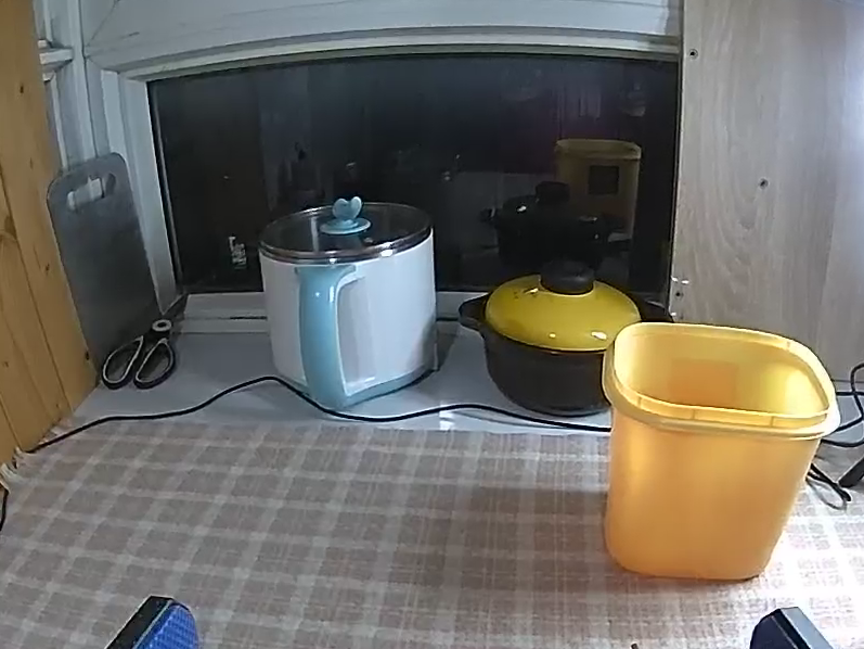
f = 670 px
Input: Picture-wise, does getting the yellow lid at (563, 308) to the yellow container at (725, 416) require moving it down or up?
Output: down
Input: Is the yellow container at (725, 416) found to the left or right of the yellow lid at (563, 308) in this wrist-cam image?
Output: right
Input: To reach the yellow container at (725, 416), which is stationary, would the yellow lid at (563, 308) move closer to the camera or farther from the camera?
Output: closer
